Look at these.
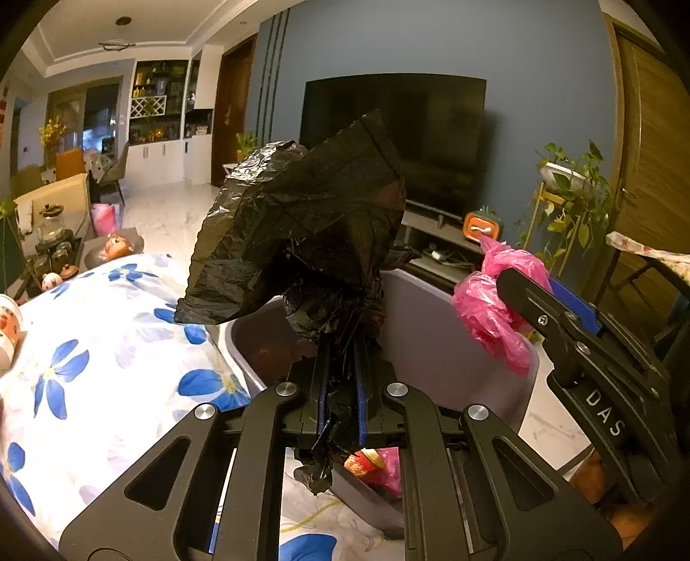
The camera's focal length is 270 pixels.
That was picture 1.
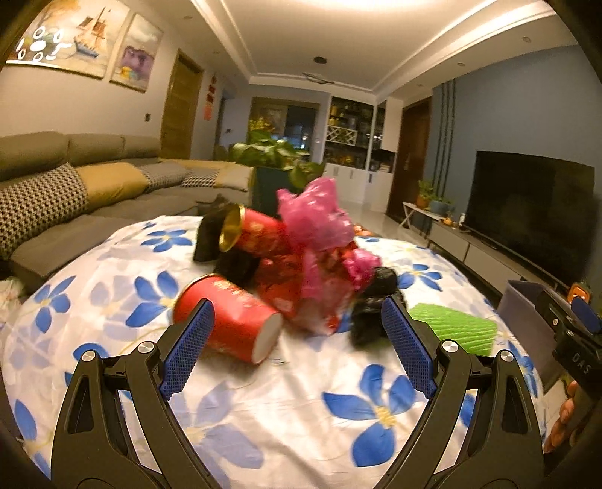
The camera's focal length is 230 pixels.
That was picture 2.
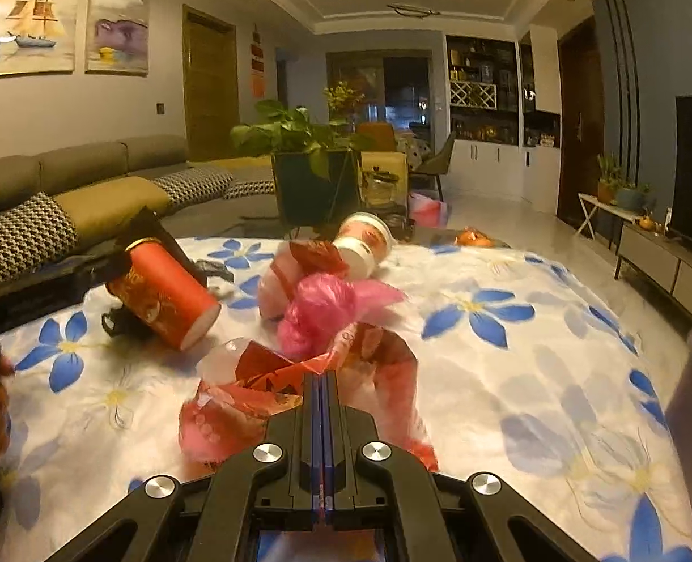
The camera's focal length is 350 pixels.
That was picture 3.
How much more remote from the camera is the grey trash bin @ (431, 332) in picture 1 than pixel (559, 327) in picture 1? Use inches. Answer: Looks like 9.1 inches.
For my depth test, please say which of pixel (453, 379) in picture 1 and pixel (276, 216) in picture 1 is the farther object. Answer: Looks like pixel (453, 379) in picture 1.
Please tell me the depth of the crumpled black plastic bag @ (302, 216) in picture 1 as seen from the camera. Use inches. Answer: The camera is 2.9 inches from the crumpled black plastic bag @ (302, 216) in picture 1.
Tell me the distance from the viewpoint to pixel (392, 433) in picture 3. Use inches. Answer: I'd estimate 5.1 inches.
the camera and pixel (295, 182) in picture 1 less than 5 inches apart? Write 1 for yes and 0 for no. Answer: 1
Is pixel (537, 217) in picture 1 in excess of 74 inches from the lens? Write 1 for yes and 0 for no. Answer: 0
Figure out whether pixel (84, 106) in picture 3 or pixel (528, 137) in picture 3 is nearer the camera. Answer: Going with pixel (84, 106) in picture 3.
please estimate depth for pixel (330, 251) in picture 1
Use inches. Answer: It's about 3.4 inches away.
